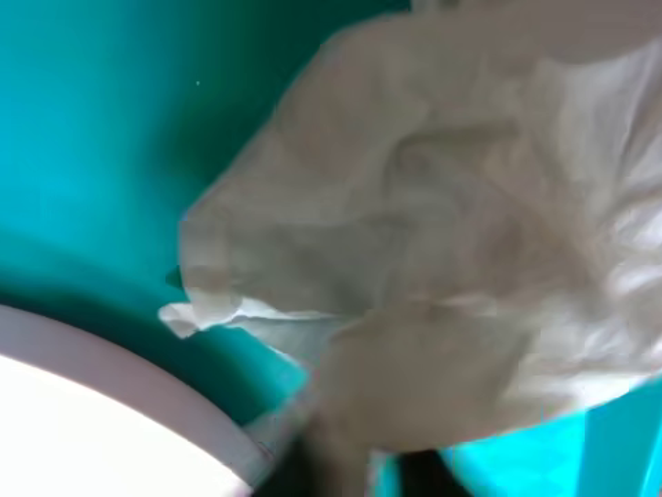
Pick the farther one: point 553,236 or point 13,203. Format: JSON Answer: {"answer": "point 13,203"}
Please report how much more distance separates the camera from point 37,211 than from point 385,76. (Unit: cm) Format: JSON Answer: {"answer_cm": 2.7}
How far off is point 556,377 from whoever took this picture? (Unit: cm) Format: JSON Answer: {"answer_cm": 8.1}
